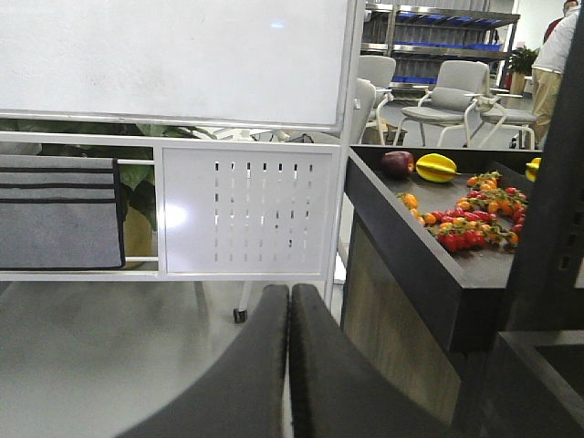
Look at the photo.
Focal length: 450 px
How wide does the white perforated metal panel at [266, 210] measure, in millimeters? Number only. 435
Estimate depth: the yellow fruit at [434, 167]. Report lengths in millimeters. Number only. 1172
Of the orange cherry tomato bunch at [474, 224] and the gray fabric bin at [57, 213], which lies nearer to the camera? orange cherry tomato bunch
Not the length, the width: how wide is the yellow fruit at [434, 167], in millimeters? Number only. 98
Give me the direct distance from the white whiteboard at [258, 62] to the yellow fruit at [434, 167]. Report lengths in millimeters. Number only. 520
